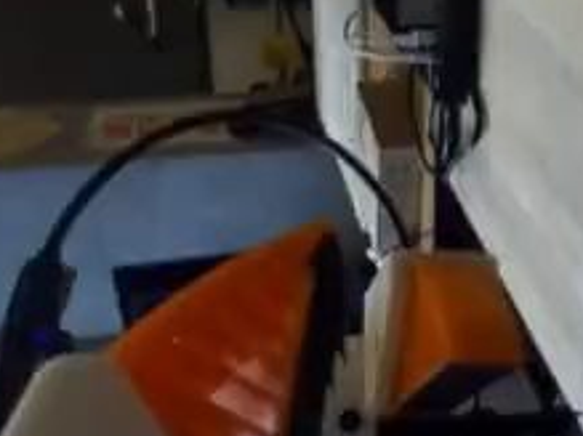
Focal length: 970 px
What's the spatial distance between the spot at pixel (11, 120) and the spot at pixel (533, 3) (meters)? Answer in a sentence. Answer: The estimated distance from the spot at pixel (533, 3) to the spot at pixel (11, 120) is 2.856 m.
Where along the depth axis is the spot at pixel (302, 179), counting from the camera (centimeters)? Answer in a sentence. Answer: Seen from the camera, the spot at pixel (302, 179) lies at a depth of 320.9 cm.
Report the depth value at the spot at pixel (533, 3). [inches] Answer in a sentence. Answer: The distance from the camera to the spot at pixel (533, 3) is 25.4 in.
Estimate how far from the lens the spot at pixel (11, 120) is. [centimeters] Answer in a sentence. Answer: The spot at pixel (11, 120) is at a depth of 331.6 cm.
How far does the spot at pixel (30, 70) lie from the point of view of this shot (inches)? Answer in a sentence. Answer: The camera is separated from the spot at pixel (30, 70) by 138.3 in.
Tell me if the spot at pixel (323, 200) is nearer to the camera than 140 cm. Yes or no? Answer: No
